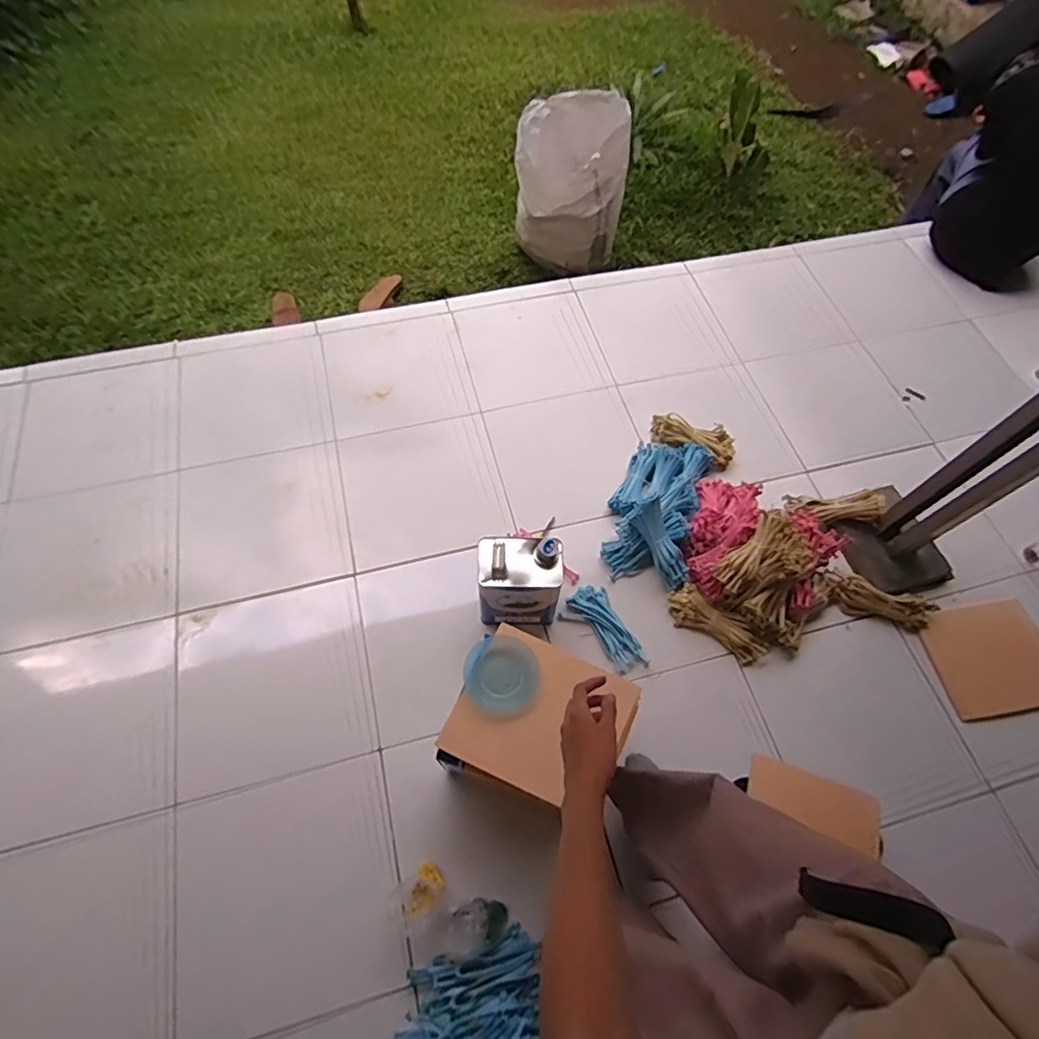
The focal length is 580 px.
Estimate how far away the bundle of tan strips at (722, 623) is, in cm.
129.7
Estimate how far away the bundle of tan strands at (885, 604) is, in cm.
132.9
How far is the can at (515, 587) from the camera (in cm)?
122.5
